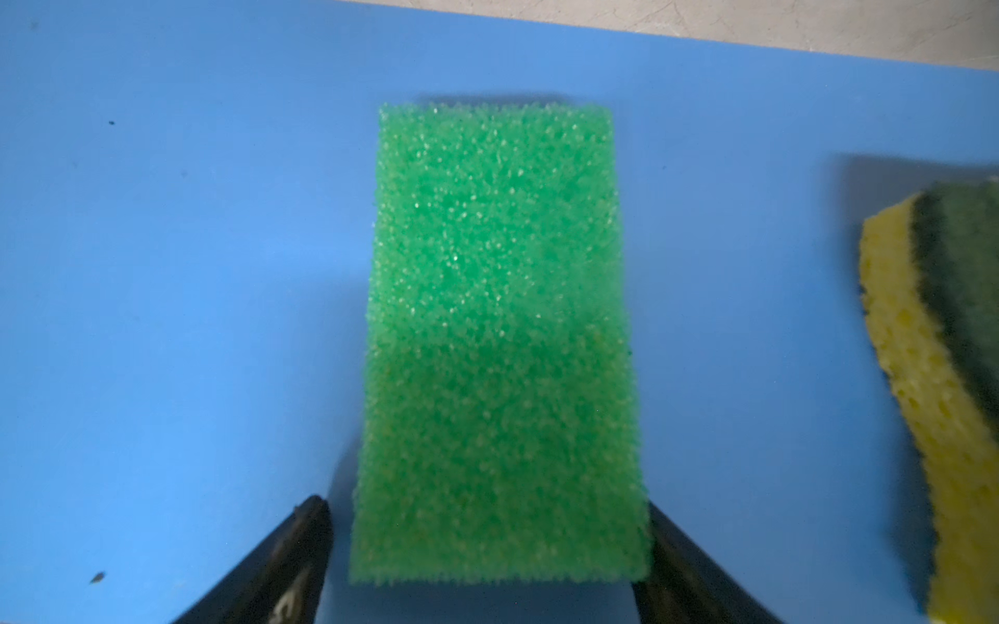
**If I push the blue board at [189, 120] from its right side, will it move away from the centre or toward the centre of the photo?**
Away from the centre

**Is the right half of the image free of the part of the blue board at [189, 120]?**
Yes

